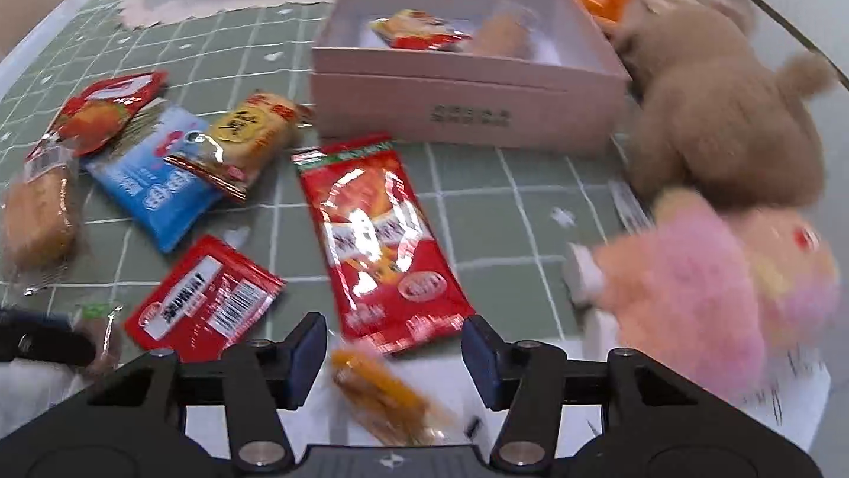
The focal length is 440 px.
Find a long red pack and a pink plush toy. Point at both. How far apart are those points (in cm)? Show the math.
Long red pack: pixel (379, 234), depth ≈ 22.9 cm
Pink plush toy: pixel (701, 293), depth ≈ 16.0 cm
Difference in the image plane ≈ 14.7 cm
Depth difference = 22.9 − 16.0 = 6.9 cm
Straight-line distance = √(difference in the image plane² + depth difference²) = √(14.7² + 6.9²) = 16.2 cm
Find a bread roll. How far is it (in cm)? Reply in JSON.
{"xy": [35, 216], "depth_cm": 20.4}
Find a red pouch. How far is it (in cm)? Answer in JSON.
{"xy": [103, 112], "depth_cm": 27.9}
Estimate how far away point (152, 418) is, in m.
0.057
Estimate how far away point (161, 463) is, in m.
0.047
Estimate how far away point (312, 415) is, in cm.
17.8
